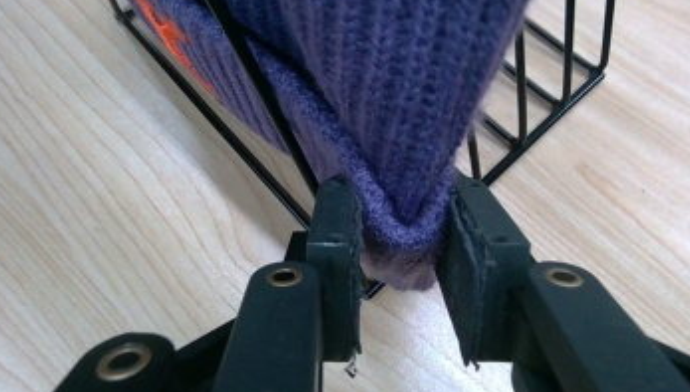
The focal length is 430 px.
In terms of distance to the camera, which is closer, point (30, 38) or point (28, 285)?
point (28, 285)

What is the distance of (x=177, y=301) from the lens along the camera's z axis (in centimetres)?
17.0

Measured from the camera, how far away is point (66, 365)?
16.2 centimetres

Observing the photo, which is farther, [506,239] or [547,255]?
[547,255]

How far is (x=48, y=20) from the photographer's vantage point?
8.94 inches

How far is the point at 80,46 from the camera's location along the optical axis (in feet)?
0.722

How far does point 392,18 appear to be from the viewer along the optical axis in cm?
6.0

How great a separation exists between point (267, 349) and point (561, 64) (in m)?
0.214

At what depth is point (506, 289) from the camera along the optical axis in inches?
2.80

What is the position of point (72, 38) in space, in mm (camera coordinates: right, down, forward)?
(-139, -80, 222)

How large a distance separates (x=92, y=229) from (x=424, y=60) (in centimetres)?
17.0

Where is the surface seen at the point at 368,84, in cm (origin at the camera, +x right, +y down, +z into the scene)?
(0.4, -1.8, 6.8)

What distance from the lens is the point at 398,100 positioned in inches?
2.65

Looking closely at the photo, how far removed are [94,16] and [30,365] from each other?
0.169 m

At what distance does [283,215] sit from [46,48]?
0.503 ft

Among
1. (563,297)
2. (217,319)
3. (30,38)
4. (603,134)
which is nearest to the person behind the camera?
(563,297)

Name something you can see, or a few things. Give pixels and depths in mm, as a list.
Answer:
- beanie (380,52): 64 mm
- rack (541,92): 201 mm

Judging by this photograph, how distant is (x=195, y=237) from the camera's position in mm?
180
